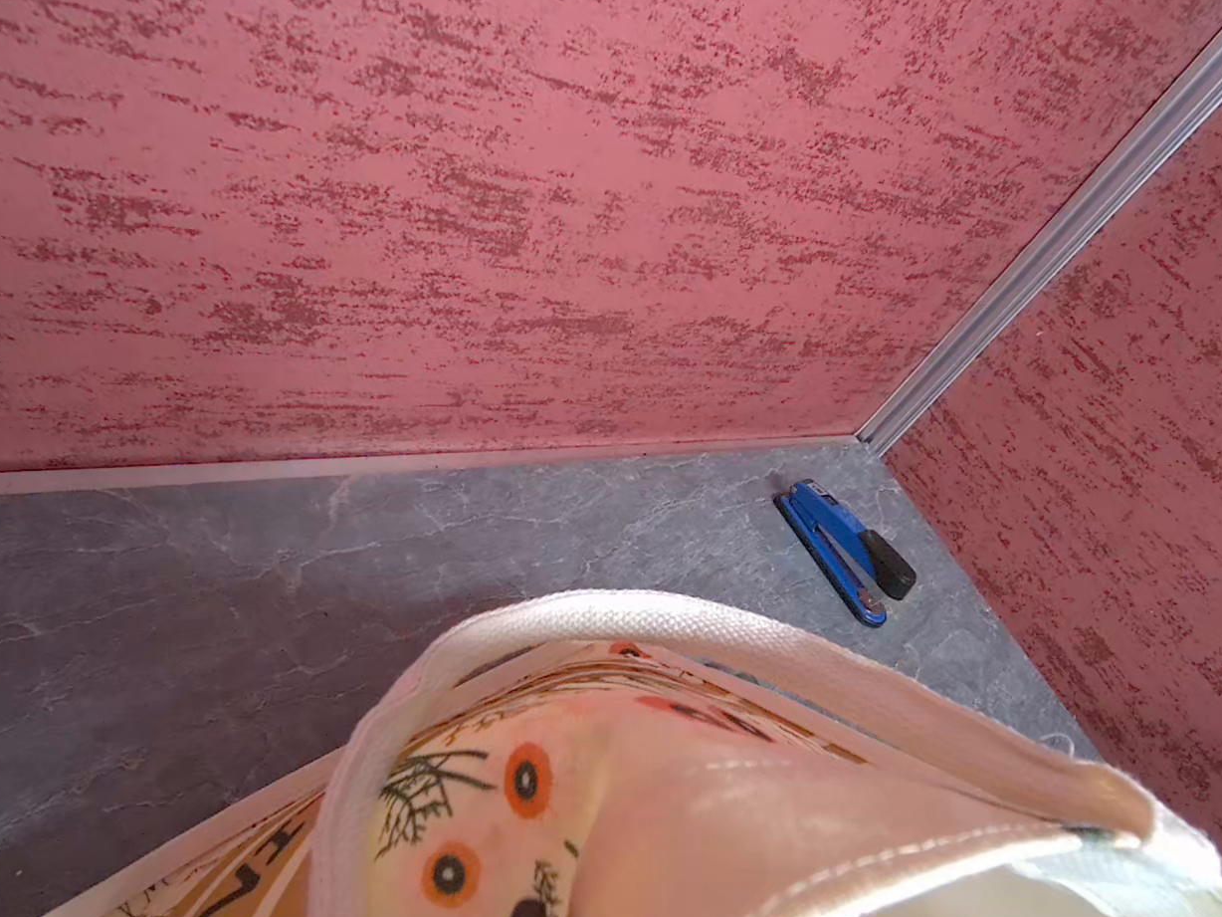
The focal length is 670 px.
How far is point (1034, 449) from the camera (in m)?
0.77
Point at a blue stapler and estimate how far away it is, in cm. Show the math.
Location: (823, 520)
Edges: (788, 491), (889, 597)
Size in the image = √((889 - 788)² + (597 - 491)²) = 146 px
True size ≈ 13.8 cm
Depth = focal length · true size / size in the image = 670 · 13.8 / 146 = 63.3 cm
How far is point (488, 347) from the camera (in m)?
0.52
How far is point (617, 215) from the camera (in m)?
0.47
